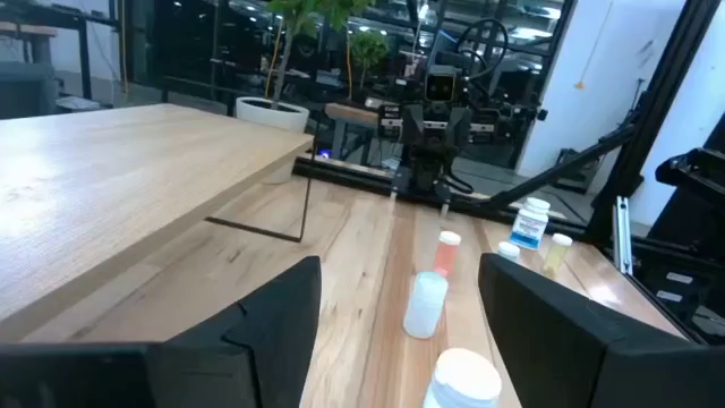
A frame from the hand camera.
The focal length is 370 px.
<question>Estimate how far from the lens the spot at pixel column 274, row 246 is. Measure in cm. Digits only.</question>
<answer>47.9</answer>
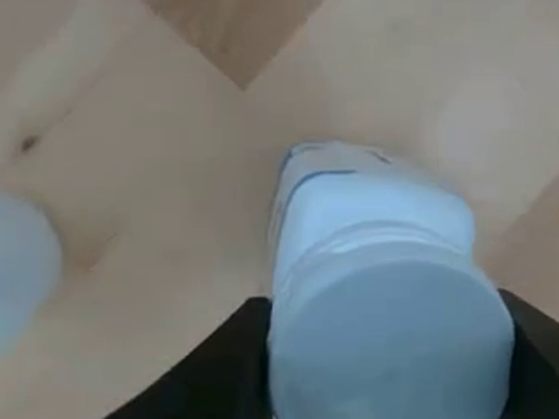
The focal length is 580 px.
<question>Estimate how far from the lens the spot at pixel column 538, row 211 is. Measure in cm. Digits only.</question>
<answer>17.7</answer>
